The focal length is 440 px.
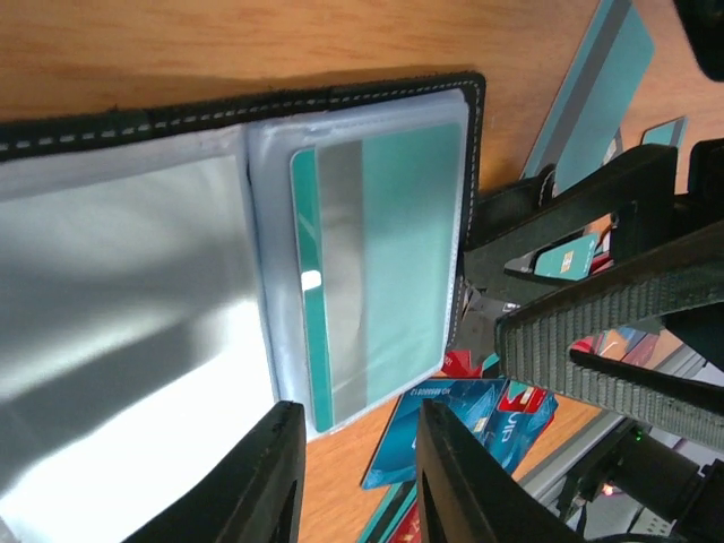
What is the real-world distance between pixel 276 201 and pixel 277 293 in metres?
0.023

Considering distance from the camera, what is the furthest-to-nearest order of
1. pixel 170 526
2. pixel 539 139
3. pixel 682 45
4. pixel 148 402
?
pixel 682 45, pixel 539 139, pixel 148 402, pixel 170 526

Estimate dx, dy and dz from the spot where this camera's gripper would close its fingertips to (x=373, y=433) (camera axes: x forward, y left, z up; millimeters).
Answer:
(81, -5, -32)

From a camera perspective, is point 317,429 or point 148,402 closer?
point 148,402

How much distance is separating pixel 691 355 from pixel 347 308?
1.931 ft

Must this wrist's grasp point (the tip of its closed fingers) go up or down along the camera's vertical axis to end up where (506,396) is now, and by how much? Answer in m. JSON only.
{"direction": "down", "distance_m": 0.034}

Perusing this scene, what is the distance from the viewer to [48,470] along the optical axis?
0.087 meters

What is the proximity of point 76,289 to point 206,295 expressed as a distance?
25mm

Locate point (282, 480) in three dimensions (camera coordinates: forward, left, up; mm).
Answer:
(82, 14, -39)

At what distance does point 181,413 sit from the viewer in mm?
103

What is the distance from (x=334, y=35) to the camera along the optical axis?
102mm

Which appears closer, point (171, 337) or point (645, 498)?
point (171, 337)

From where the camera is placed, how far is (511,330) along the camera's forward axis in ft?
0.331

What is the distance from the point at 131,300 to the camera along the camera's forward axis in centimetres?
8.6

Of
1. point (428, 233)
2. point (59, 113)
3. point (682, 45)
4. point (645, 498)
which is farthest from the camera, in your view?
point (645, 498)

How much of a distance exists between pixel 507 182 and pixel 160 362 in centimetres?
13.3

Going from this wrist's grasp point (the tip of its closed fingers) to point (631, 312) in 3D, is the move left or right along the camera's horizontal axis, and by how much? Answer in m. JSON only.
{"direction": "right", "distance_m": 0.057}

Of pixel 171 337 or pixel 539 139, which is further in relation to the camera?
pixel 539 139

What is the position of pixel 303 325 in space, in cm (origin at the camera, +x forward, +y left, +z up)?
(11.4, 1.4, -1.5)

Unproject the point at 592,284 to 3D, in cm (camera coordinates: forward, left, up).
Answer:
(9.6, -5.1, -0.4)

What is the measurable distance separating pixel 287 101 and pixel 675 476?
484 millimetres

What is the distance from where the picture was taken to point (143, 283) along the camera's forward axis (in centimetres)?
8.6

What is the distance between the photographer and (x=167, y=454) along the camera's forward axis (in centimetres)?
10.5

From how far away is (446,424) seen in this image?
0.080m

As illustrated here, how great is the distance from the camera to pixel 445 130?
12.1 centimetres

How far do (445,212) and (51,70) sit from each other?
0.100m

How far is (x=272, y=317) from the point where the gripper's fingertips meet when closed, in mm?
34
